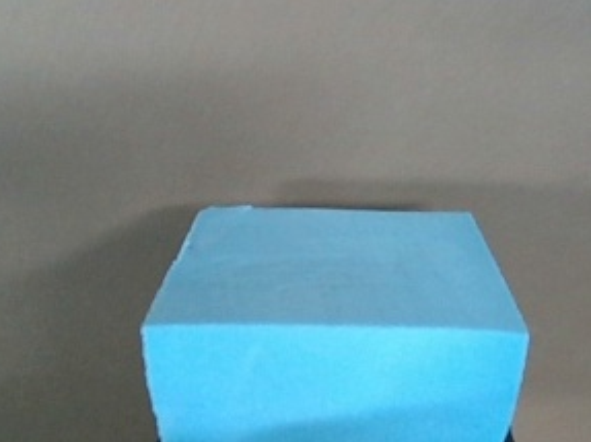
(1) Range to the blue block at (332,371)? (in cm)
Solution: approx. 13 centimeters
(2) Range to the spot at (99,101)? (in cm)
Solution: approx. 20 centimeters
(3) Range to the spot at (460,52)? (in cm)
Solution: approx. 19 centimeters
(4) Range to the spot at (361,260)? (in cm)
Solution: approx. 15 centimeters
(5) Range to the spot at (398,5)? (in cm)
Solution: approx. 19 centimeters
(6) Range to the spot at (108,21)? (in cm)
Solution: approx. 19 centimeters
